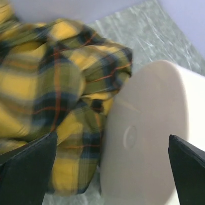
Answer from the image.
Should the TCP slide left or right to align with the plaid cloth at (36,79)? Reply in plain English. For the plaid cloth at (36,79), it's left.
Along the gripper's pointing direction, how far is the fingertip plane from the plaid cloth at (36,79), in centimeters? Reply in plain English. 15.2 cm along the approach axis.
